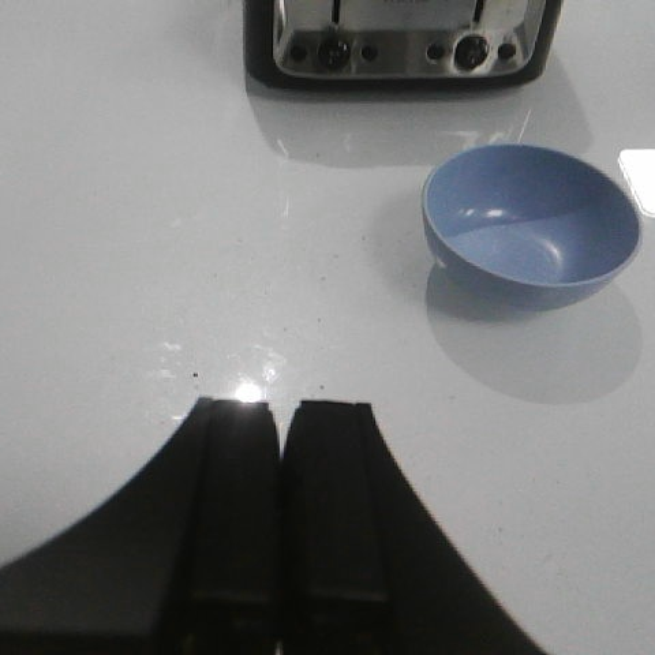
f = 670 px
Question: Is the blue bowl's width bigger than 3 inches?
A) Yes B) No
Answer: A

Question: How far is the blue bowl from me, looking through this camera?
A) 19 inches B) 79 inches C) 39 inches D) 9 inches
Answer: A

